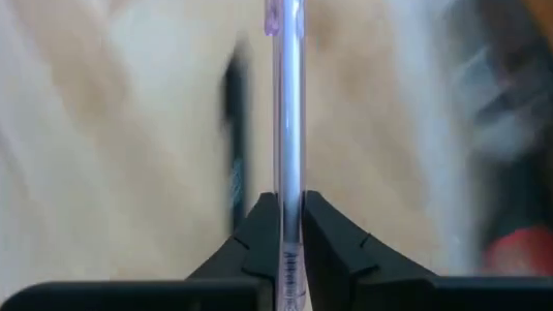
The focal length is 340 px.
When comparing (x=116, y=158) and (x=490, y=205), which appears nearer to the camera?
(x=490, y=205)

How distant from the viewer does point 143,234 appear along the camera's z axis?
16.8 cm

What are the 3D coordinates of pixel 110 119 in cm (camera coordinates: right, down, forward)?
(-9.0, -2.0, 17.8)

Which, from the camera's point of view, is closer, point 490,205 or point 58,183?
point 490,205

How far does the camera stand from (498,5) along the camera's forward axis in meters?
0.16

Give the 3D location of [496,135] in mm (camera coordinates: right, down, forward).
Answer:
(99, -9, 153)

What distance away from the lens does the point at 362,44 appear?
6.53 inches

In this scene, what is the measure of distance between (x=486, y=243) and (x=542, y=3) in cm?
11.2

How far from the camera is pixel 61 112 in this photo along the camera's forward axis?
7.19 inches

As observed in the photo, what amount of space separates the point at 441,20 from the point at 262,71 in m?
0.09

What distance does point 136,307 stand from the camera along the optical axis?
0.107 feet

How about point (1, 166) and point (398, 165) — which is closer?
point (398, 165)

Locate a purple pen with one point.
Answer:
(284, 94)

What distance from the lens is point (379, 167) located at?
0.16 m

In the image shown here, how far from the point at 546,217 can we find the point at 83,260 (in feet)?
0.72

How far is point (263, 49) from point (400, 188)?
0.314 feet

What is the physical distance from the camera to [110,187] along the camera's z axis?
6.82 inches

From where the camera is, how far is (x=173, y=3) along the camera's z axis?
0.596ft
